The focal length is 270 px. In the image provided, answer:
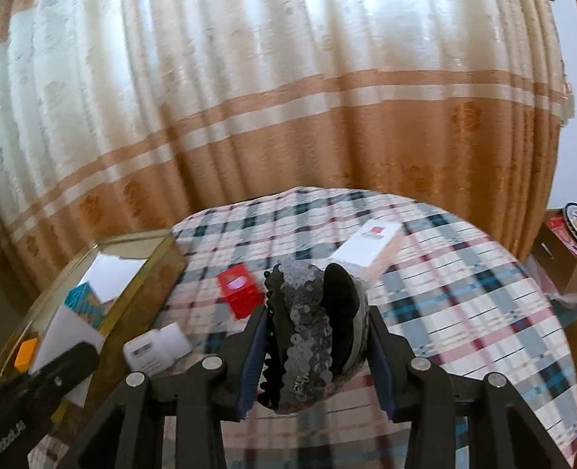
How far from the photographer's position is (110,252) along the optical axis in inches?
14.42

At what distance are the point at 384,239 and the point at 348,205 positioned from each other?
0.402 ft

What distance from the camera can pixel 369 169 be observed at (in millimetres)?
483

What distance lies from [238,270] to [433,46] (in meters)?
0.547

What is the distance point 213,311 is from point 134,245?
0.196 metres

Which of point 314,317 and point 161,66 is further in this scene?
point 161,66

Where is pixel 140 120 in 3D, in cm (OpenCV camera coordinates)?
(-34.0, -25.8, 49.6)

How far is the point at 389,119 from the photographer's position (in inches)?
19.37

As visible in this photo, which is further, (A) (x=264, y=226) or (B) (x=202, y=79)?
(B) (x=202, y=79)

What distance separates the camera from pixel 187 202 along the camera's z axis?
52.7cm

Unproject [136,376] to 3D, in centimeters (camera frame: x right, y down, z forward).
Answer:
(-5.0, 4.4, 6.6)

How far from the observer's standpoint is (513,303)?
0.489 feet

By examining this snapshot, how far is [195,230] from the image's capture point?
1.343 ft

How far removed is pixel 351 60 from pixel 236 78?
0.202 metres

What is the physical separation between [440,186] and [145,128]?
2.152ft

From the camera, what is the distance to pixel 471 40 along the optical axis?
14.16 inches

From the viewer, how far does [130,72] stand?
38.6 cm

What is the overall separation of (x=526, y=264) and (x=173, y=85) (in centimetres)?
106.9

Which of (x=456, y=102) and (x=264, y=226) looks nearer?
(x=264, y=226)

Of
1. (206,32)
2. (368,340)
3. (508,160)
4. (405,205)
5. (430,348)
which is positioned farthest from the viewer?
(508,160)

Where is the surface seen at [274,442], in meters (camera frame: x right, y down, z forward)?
(-0.013, 0.130, 0.130)

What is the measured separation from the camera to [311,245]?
0.308 m

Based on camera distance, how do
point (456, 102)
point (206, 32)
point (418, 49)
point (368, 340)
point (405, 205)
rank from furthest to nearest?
1. point (456, 102)
2. point (418, 49)
3. point (206, 32)
4. point (405, 205)
5. point (368, 340)
